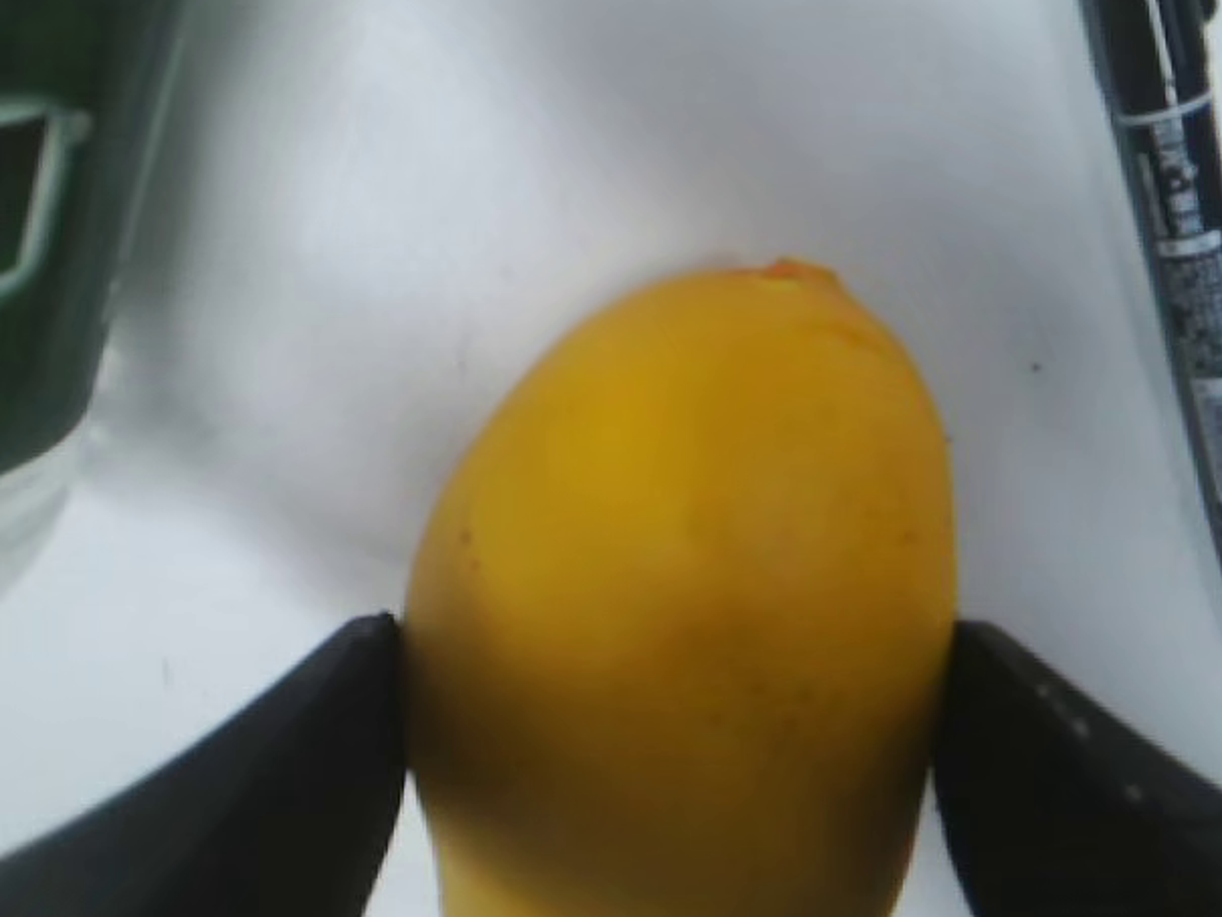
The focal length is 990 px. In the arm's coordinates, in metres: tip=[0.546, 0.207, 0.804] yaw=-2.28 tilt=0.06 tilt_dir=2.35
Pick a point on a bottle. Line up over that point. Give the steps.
Bottle: pixel (87, 39)
Spot straight below the gripper: (669, 717)
Error right in the picture ≈ -0.049 m
Error up in the picture ≈ 0.075 m
Picture right, in the arm's axes = (cos(yaw), sin(yaw)) = (cos(-2.28), sin(-2.28)) = (-0.651, -0.759)
Picture up, in the arm's axes = (-sin(yaw), cos(yaw)) = (0.759, -0.651)
Move = error right × picture right + error up × picture up = -0.049 × (-0.651, -0.759) + 0.075 × (0.759, -0.651) = (0.089, -0.012) m
Target = tip + move = (0.546, 0.207) + (0.089, -0.012) = (0.635, 0.195) m
Distance to move = √(0.089² + (-0.012)²) = 0.090 m
Already lined up (within 0.02 m)? 0.090 ≥ 0.02, so no
